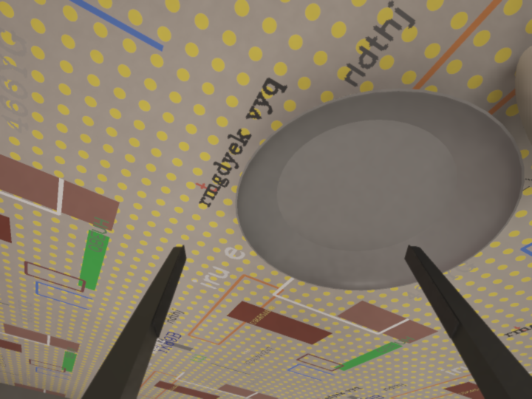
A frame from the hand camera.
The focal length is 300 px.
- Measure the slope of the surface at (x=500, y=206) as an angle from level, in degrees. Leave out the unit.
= 47
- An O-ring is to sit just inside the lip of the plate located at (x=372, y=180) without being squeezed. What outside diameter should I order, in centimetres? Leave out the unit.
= 16.2
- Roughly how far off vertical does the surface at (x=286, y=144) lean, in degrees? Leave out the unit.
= 57
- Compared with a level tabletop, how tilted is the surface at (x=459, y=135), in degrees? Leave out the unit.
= 31
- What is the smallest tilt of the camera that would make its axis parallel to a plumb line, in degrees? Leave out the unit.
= 43
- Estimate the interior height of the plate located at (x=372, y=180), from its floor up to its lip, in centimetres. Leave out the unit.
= 2.0
